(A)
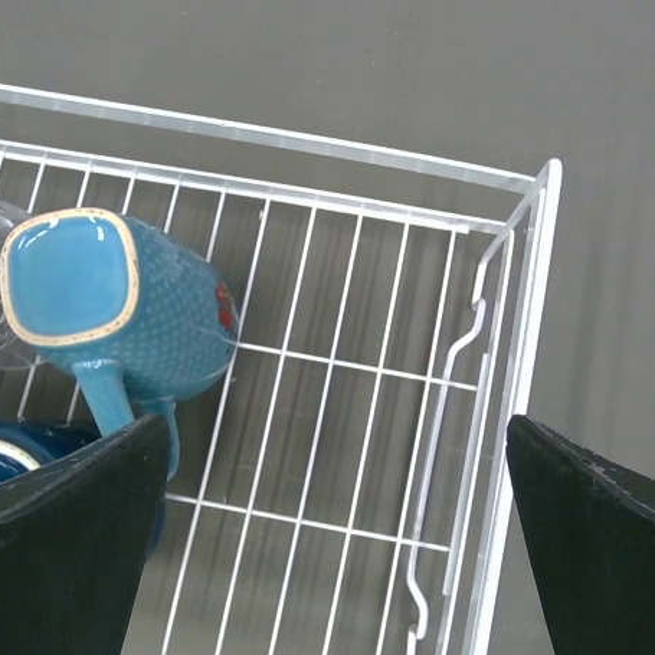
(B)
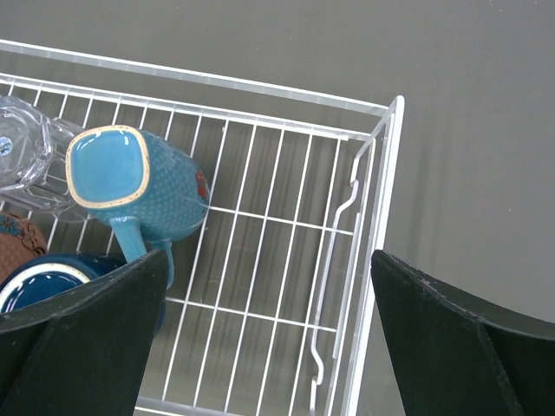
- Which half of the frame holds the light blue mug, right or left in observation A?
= left
